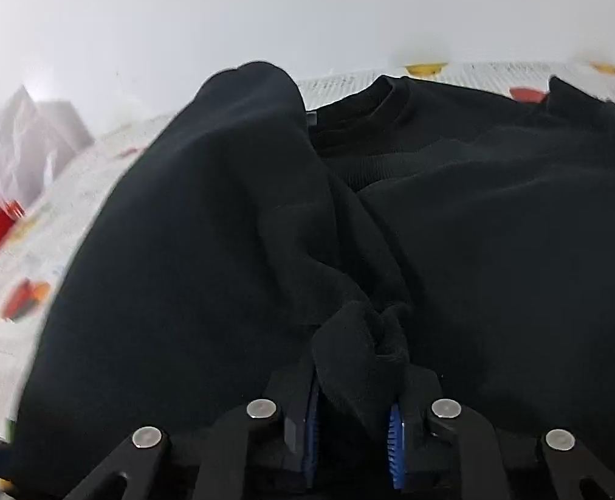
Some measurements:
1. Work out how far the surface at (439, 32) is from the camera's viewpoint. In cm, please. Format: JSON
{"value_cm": 39.5}
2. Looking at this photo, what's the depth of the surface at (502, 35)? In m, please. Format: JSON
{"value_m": 0.375}
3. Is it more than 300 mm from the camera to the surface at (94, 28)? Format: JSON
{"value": true}
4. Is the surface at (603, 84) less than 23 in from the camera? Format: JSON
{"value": true}
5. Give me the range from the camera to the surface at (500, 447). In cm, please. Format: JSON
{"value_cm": 6.3}
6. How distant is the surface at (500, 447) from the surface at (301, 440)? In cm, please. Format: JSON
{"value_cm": 4.1}
